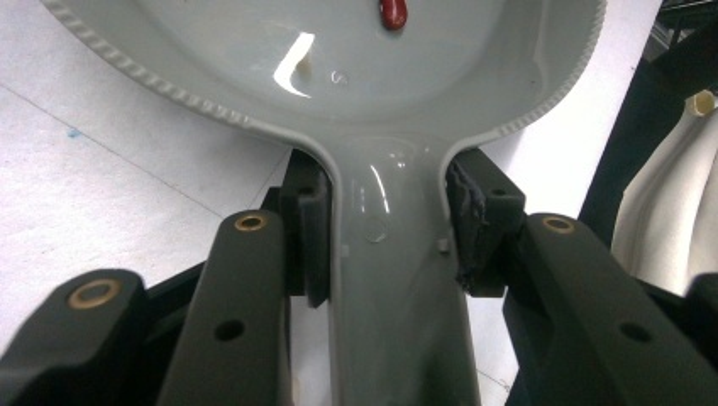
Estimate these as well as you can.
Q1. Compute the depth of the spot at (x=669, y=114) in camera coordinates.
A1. 30.8 centimeters.

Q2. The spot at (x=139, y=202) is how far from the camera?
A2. 10.2 centimeters.

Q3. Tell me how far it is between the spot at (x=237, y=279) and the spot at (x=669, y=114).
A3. 38.5 centimeters.

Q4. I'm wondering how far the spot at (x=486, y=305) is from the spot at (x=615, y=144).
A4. 23.3 centimeters.

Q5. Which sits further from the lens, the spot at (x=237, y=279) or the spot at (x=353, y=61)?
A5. The spot at (x=353, y=61).

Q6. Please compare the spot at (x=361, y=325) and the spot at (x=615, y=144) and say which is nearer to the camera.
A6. The spot at (x=361, y=325).

